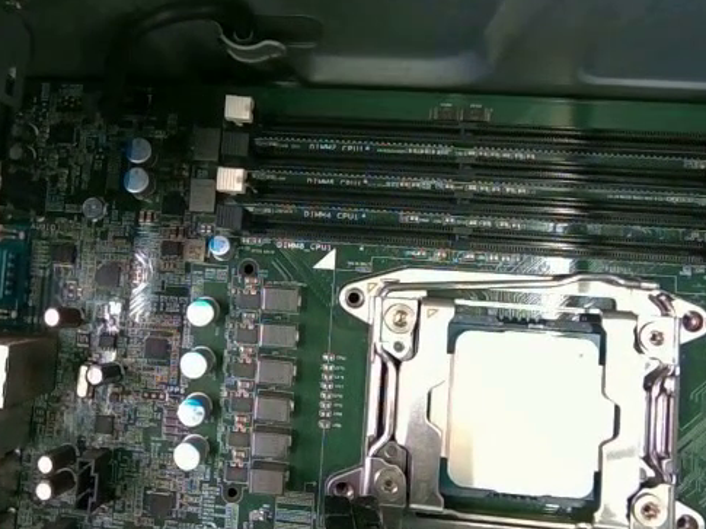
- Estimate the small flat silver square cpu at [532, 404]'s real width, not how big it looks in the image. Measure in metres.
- 0.044m
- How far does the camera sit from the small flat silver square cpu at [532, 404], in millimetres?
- 155mm
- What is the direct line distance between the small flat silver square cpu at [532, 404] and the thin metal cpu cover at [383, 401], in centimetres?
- 4.0cm
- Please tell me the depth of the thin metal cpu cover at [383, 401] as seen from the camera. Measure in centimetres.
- 16.4cm
